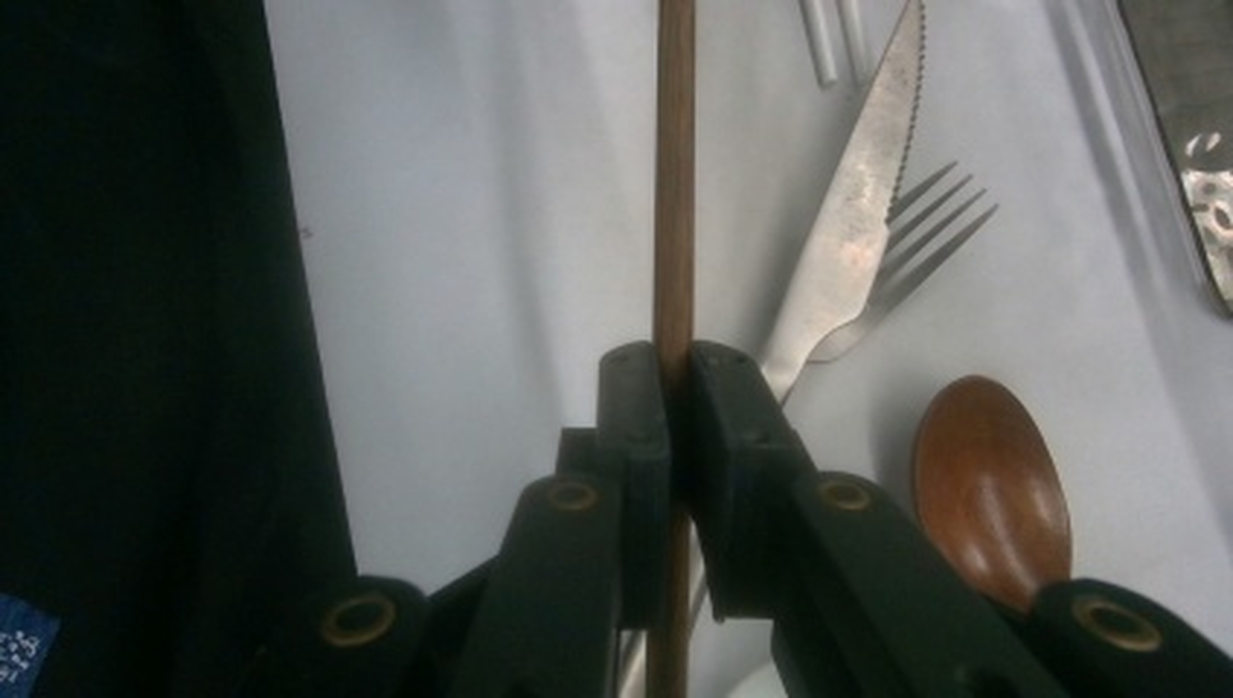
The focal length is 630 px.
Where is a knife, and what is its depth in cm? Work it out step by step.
Location: (844, 242)
Opposite edges: (787, 393), (921, 58)
Span in pixels = sqrt((921 - 787)**2 + (393 - 58)**2) = 361 px
True span ~ 10.0 cm
Depth = focal length * true span / span in pixels = 630 * 10.0 / 361 = 17.5 cm
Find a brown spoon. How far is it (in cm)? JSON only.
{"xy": [990, 501], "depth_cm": 15.8}
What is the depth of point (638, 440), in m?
0.076
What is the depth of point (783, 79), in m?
0.189
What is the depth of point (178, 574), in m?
0.175
